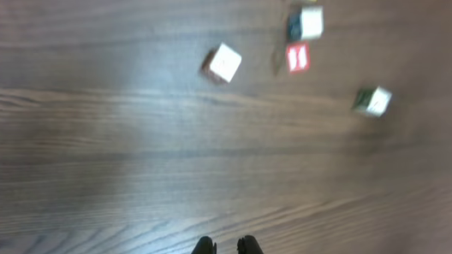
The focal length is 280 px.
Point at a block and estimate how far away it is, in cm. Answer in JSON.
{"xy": [372, 100], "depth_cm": 39.9}
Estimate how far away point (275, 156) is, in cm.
39.6
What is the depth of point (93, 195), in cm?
32.3
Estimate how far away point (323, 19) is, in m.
0.384
